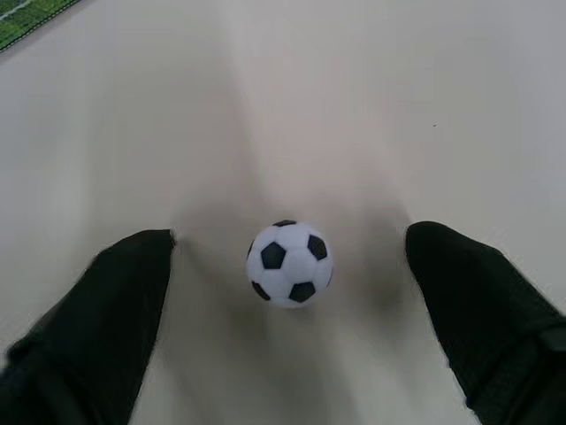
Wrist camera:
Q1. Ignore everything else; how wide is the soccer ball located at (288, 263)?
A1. Best guess: 2.1 centimetres.

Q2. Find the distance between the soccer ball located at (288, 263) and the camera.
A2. Its depth is about 8.1 centimetres.

